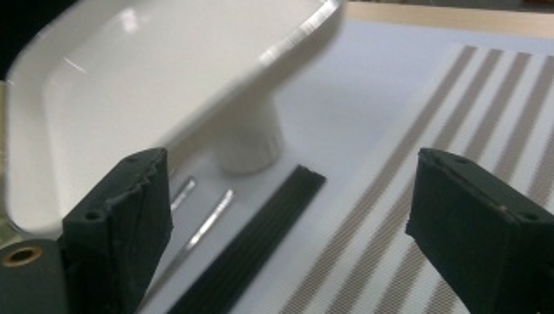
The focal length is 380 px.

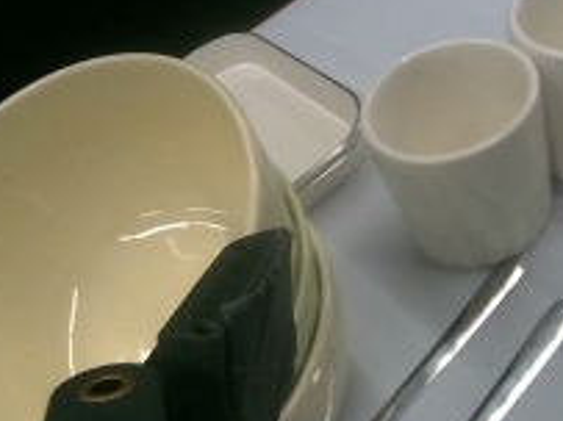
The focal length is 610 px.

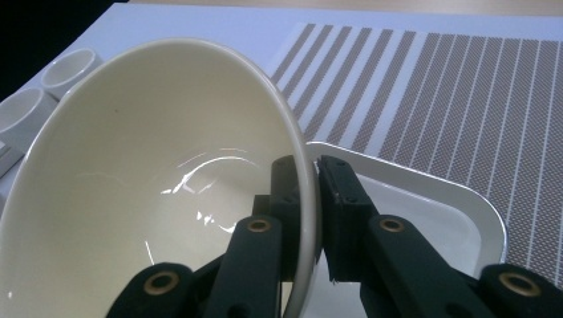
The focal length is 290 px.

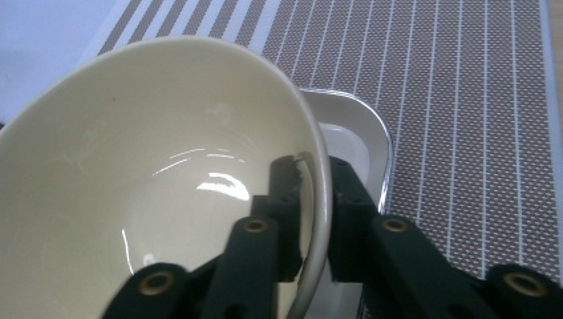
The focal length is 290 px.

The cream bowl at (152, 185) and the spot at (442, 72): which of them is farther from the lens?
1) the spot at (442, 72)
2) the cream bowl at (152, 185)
1) the spot at (442, 72)
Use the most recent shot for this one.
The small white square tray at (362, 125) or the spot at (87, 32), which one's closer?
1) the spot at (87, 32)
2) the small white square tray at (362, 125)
2) the small white square tray at (362, 125)
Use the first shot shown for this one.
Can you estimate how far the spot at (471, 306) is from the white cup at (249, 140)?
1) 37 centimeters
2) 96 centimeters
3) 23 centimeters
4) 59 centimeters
3) 23 centimeters
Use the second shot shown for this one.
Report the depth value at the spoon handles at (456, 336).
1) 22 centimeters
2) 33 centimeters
1) 22 centimeters
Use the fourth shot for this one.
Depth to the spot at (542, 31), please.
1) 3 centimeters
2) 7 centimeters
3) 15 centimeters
3) 15 centimeters
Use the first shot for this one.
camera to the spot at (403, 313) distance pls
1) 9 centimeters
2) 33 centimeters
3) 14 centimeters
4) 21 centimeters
4) 21 centimeters
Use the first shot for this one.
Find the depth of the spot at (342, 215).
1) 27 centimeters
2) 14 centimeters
1) 27 centimeters
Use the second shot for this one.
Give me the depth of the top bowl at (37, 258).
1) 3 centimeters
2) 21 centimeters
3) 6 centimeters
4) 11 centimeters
2) 21 centimeters
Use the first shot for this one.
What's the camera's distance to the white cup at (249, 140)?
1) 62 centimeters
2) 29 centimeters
2) 29 centimeters
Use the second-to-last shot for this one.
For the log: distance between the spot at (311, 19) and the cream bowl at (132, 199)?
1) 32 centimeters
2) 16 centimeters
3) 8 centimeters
1) 32 centimeters
